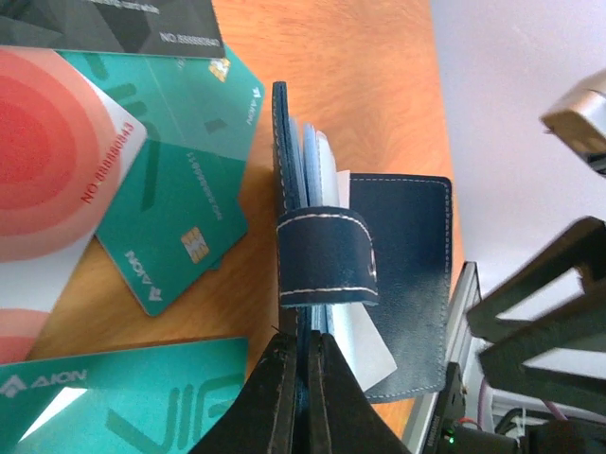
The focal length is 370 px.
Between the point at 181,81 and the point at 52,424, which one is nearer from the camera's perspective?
the point at 52,424

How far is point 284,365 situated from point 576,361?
2.091ft

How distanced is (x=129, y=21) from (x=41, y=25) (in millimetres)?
26

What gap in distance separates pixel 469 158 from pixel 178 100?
481 millimetres

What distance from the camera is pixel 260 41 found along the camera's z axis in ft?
0.543

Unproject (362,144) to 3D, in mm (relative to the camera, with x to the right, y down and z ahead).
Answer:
(42, -54, 251)

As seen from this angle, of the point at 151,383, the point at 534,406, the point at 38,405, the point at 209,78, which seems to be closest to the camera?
the point at 38,405

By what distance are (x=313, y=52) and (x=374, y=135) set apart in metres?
0.086

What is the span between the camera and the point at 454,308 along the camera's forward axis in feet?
1.534

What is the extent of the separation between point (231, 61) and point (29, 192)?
0.092m

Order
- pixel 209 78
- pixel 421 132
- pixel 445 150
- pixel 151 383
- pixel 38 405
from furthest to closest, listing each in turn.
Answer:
pixel 445 150 → pixel 421 132 → pixel 209 78 → pixel 151 383 → pixel 38 405

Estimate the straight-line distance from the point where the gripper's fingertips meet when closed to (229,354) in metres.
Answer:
0.053

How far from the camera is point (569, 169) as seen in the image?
0.466 metres

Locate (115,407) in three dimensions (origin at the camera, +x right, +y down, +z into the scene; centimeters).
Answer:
(-5.1, 5.1, 10.2)

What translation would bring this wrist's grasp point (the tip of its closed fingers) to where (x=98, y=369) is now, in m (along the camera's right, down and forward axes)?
(-0.055, 0.005, 0.003)

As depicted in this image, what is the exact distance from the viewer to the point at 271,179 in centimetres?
16.7

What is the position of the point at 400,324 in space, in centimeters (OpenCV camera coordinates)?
(4.5, 4.5, 16.5)

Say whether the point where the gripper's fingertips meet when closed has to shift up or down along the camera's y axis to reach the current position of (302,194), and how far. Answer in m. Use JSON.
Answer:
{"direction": "up", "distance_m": 0.042}

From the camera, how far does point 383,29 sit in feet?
0.968

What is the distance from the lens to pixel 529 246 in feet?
1.746

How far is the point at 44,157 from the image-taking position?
90mm

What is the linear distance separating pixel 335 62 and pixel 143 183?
0.515 feet

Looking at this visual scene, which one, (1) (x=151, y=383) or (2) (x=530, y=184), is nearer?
(1) (x=151, y=383)

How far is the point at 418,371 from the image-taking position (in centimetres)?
16.9

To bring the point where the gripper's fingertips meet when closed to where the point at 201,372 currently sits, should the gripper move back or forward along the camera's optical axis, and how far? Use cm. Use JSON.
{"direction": "forward", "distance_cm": 3.2}

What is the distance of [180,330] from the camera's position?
0.123m
